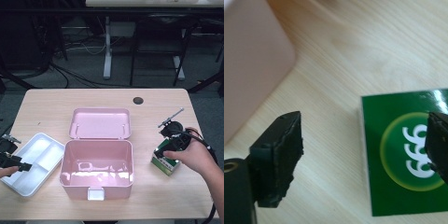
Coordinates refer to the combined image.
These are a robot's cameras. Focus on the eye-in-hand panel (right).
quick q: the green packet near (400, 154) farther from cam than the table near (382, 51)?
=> No.
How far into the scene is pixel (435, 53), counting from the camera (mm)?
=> 220 mm.
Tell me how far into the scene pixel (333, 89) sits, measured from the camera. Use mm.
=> 225 mm.
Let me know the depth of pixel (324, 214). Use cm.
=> 21.2 cm.
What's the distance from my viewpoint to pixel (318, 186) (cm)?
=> 21.5 cm.
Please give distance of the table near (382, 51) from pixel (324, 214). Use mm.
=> 186 mm.
